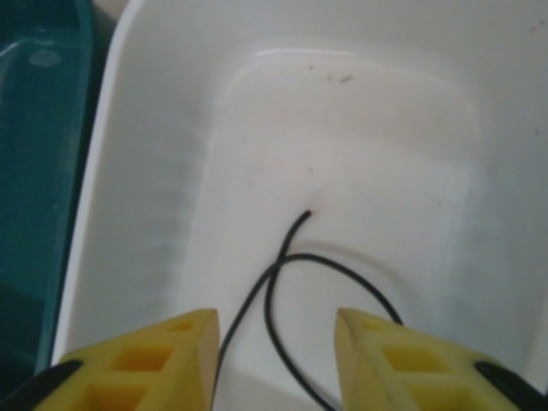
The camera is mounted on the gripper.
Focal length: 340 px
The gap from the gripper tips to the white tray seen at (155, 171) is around 0.103 m.
